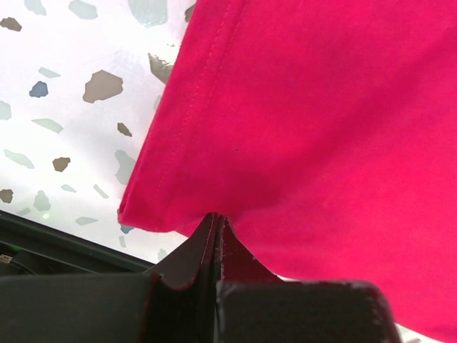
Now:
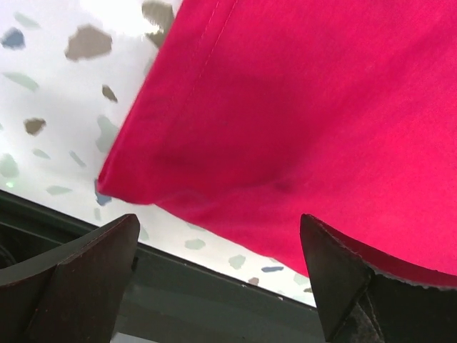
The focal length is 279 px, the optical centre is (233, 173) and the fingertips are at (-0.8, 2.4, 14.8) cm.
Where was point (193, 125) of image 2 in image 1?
[204, 153]
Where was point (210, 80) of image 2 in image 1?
[216, 109]
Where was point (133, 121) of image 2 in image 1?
[147, 153]
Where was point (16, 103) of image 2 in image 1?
[45, 145]
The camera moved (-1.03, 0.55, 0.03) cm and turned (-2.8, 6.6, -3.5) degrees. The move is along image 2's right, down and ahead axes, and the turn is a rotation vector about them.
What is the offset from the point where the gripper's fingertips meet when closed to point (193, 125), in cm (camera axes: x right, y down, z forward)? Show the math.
Same point in image 1: (204, 153)
Lens distortion: small
Corrected for the turn = (204, 153) rotated by (2.8, -6.6, 3.5) degrees = (173, 136)
Parallax in x = 173 - 193 = -20 px
Pixels from centre = 173 - 233 = -60 px
Depth = (focal length * move right - pixels from centre * move ahead) / parallax = (279 * (-1.03) - (-60) * 0.03) / (-20) = (-287.37 - (-1.8)) / (-20) = -285.57 / (-20) = 14.3 cm
Right of the camera = (x - centre x) * depth / focal length = (193 - 233) * 14.3 / 279 = -2.1 cm
Down from the camera = (y - centre y) * depth / focal length = (125 - 173) * 14.3 / 279 = -2.5 cm
Offset = (right, down, depth) - fingertips = (-2.1, -2.5, 14.3) - (-0.8, 2.4, 14.8) = (-1.3, -4.9, -0.5) cm
Would the fingertips close on that exact spot? no
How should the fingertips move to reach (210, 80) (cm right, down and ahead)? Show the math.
Same point in image 1: (216, 109)
Lens distortion: small
Corrected for the turn = (216, 109) rotated by (2.8, -6.6, 3.5) degrees = (187, 92)
Parallax in x = 187 - 210 = -23 px
Pixels from centre = 187 - 233 = -46 px
Depth = (focal length * move right - pixels from centre * move ahead) / parallax = (279 * (-1.03) - (-46) * 0.03) / (-23) = (-287.37 - (-1.38)) / (-23) = -285.99 / (-23) = 12.4 cm
Right of the camera = (x - centre x) * depth / focal length = (210 - 233) * 12.4 / 279 = -1.0 cm
Down from the camera = (y - centre y) * depth / focal length = (80 - 173) * 12.4 / 279 = -4.1 cm
Offset = (right, down, depth) - fingertips = (-1.0, -4.1, 12.4) - (-0.8, 2.4, 14.8) = (-0.2, -6.5, -2.4) cm
Would the fingertips close on that exact spot? no
